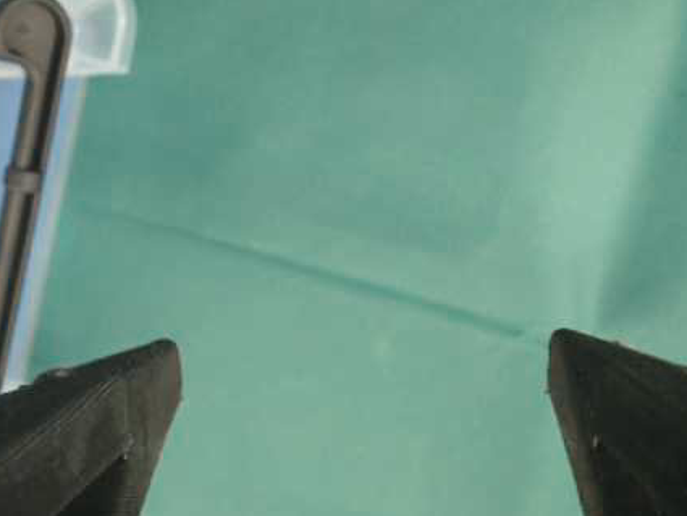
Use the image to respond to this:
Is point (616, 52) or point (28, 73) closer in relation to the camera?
point (28, 73)

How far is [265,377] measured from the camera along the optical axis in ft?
1.295

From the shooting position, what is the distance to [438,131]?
377 millimetres

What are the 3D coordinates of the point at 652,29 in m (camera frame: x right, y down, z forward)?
(0.106, -0.078, 0.366)

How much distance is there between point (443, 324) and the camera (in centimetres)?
38.6

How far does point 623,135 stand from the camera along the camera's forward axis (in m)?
0.371

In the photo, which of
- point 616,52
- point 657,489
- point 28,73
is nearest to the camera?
point 657,489

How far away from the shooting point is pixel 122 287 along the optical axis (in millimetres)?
395

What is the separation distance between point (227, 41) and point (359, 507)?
17.9 cm

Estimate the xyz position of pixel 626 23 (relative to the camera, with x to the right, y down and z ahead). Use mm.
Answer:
(97, -80, 366)

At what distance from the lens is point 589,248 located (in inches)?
14.86

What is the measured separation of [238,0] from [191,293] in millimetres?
106

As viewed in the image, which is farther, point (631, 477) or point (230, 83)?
point (230, 83)

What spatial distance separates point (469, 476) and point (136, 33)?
0.663 feet

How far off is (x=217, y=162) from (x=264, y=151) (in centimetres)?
1.8

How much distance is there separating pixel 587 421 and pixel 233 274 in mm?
261

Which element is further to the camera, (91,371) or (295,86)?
(295,86)

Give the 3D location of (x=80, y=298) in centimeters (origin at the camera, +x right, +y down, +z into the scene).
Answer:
(-9.9, 1.5, 39.7)

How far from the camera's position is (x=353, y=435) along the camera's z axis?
0.395 meters

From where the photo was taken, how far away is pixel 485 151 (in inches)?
14.83

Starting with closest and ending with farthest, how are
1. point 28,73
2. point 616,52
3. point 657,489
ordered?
point 657,489
point 28,73
point 616,52

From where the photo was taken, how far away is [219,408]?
39.8 centimetres

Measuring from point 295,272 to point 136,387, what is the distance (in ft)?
0.812
